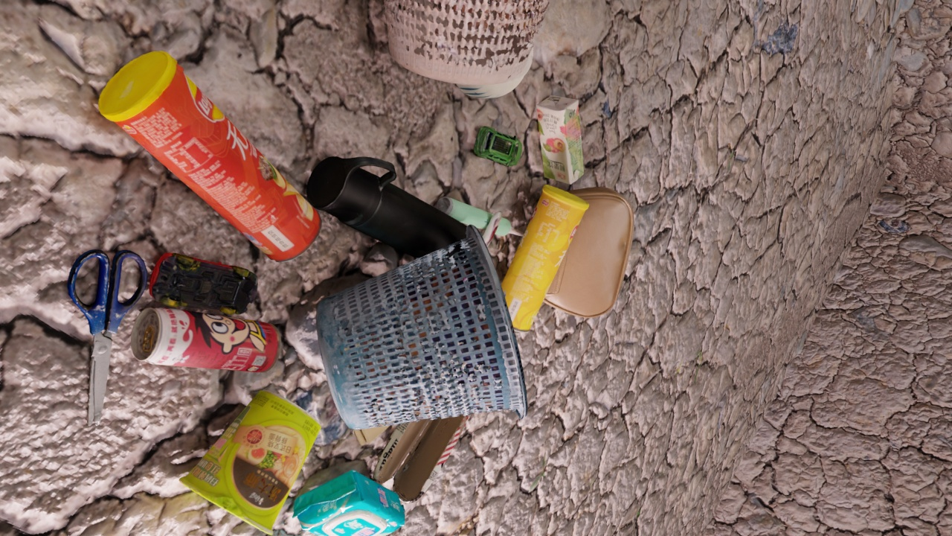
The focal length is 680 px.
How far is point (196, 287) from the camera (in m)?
0.645
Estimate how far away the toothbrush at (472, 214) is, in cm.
96.8
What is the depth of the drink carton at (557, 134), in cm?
101.1
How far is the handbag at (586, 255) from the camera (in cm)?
108.2
